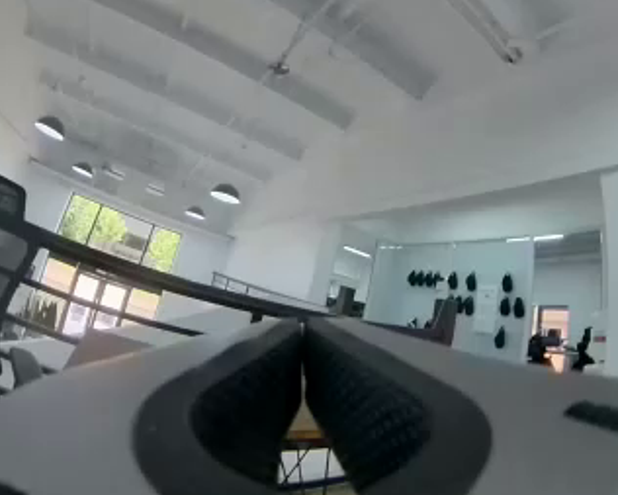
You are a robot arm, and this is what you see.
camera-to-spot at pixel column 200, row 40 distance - 3.05 metres.
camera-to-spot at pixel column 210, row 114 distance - 4.54 metres.
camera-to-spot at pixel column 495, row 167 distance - 2.20 metres.
